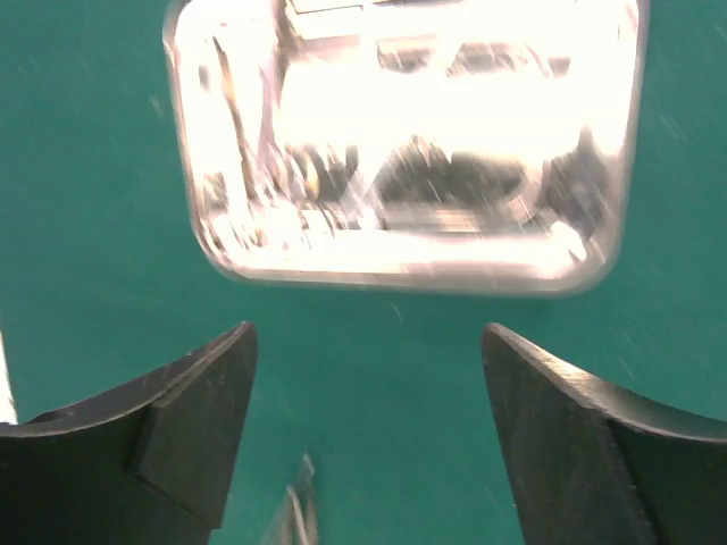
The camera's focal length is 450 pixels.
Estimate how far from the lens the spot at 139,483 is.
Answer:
About 0.074 m from the camera.
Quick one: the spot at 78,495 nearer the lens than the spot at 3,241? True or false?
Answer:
true
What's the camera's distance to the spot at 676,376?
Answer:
I'd say 0.244 m.
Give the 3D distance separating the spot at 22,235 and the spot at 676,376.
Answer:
My estimate is 0.455 m.
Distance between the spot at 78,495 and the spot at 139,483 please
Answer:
It's about 0.015 m.
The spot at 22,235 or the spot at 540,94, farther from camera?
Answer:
The spot at 22,235 is the farther one.
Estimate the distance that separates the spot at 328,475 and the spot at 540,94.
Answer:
I'd say 0.284 m.
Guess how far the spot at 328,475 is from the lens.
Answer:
0.328 m.
